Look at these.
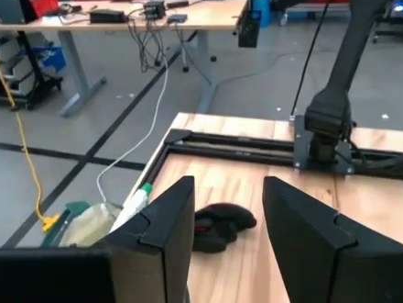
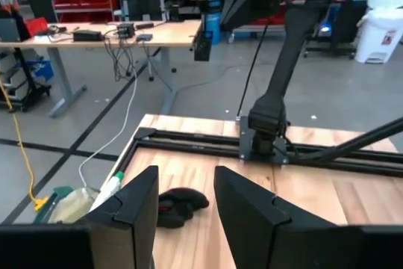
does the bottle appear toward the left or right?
left

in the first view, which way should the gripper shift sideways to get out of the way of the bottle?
right

